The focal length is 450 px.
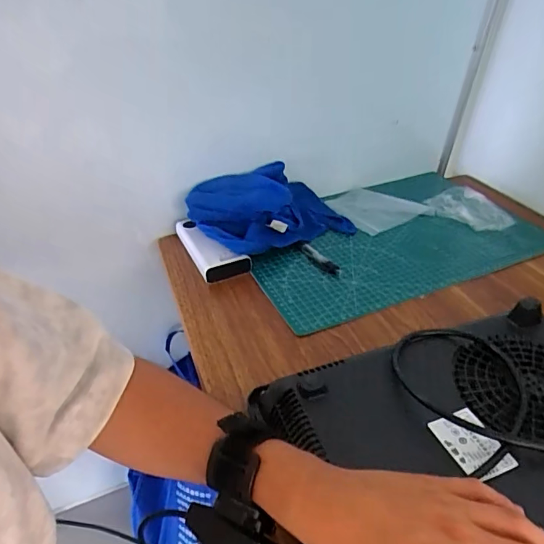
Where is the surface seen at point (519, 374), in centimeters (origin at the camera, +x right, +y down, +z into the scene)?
(21.6, 8.9, 39.3)

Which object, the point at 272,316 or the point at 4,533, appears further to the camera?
the point at 272,316

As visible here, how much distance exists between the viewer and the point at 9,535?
26.1 cm

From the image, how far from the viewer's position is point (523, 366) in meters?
0.399

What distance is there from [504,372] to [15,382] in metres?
0.384

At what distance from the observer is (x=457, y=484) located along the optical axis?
293 millimetres

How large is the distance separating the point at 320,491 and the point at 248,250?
15.03 inches

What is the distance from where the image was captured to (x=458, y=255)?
2.107ft

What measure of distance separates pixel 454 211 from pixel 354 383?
43.3cm

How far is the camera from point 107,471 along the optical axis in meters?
1.113

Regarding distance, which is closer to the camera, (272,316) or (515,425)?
(515,425)

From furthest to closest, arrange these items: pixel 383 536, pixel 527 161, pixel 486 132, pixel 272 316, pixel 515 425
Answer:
pixel 527 161
pixel 486 132
pixel 272 316
pixel 515 425
pixel 383 536

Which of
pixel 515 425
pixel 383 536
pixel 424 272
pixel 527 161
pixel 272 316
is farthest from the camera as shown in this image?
pixel 527 161

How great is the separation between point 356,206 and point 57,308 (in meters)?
0.517

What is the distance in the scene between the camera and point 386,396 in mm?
369

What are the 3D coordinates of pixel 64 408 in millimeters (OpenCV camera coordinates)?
(-151, 99, 329)

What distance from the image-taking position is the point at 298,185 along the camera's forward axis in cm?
74.3

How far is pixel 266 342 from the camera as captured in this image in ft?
1.692

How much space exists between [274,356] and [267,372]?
0.98 inches

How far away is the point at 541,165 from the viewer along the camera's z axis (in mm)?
955

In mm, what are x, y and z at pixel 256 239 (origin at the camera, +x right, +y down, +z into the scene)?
(-21, -46, 631)

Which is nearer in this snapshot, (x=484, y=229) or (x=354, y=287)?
(x=354, y=287)

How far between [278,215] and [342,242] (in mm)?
103
